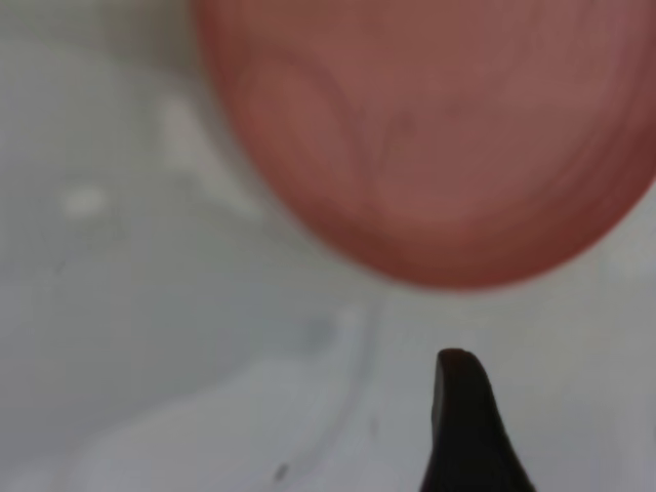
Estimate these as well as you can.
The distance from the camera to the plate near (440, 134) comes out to 22.9 centimeters.
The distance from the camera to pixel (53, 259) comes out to 18.9 centimeters.
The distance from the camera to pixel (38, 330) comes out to 19.1 centimeters.
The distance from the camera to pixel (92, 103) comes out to 18.5 centimeters.
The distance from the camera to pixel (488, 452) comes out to 9.0 centimeters.
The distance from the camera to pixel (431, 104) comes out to 22.5 centimeters.
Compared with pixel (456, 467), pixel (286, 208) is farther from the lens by 12.7 centimeters.
